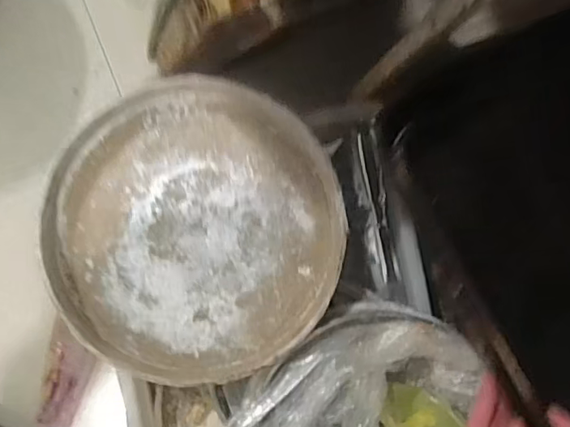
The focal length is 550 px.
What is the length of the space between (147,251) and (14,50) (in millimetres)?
488

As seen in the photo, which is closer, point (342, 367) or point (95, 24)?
point (342, 367)

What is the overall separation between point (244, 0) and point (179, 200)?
0.966 feet

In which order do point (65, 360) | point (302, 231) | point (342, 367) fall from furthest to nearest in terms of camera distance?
point (65, 360), point (302, 231), point (342, 367)

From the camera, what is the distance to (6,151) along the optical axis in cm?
86.8

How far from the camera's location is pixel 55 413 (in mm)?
843

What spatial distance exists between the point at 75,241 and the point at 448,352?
42.4 centimetres

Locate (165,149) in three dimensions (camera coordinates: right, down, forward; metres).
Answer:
(-0.136, -0.073, 0.623)

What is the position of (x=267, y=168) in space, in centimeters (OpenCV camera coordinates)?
(-2.1, -5.2, 63.3)

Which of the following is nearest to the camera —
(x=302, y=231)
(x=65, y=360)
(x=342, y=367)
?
(x=342, y=367)

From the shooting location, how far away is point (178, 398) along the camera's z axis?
2.225 ft

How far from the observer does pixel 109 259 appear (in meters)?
0.61

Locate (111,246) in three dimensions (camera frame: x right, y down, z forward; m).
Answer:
(-0.193, 0.037, 0.607)

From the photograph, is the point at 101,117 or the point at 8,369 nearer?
the point at 101,117

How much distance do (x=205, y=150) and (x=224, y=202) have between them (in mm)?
64

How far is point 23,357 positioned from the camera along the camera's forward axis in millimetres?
867

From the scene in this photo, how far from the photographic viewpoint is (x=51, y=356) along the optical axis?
0.83 meters

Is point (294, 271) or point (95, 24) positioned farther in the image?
point (95, 24)

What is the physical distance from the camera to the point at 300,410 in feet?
1.87

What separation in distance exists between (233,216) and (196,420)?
26.3cm

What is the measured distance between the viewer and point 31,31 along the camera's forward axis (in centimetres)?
87.6

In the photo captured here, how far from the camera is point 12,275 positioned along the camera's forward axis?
2.892 feet

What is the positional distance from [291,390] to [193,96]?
346 millimetres
